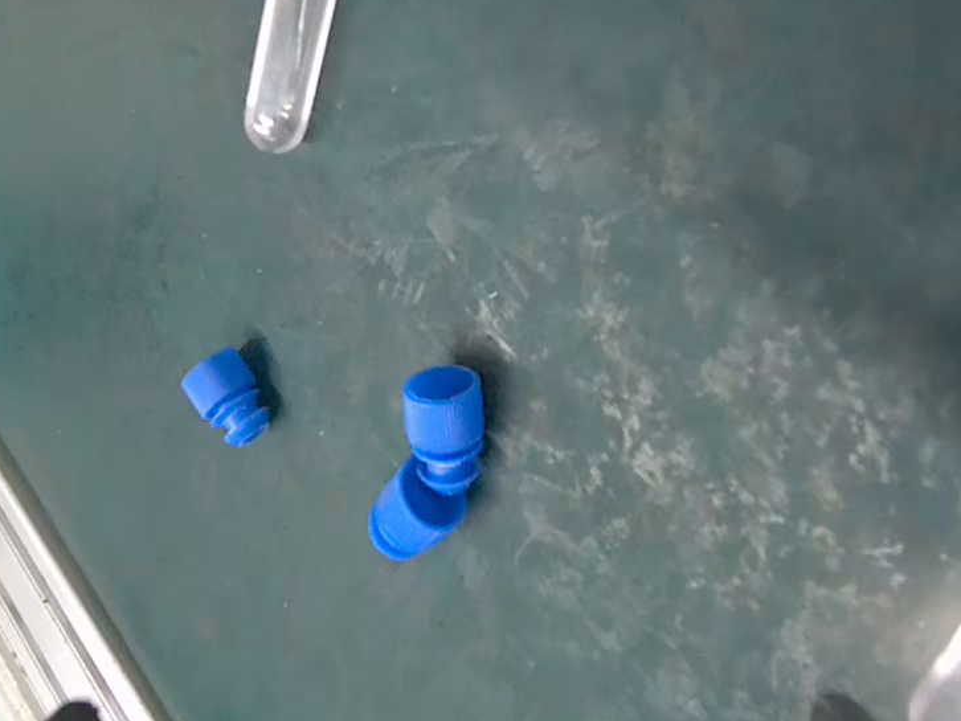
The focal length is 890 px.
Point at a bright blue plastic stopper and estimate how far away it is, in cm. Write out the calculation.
Position in the image: (441, 397)
Edges: (441, 367), (449, 494)
Span in pixels = √((449 − 441)² + (494 − 367)²) = 127 px
True span ≈ 2.4 cm
Depth = focal length × true span ÷ span in pixels = 890 × 2.4 ÷ 127 = 16.8 cm
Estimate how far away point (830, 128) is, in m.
0.131
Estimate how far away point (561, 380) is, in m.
0.167
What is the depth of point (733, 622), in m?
0.150
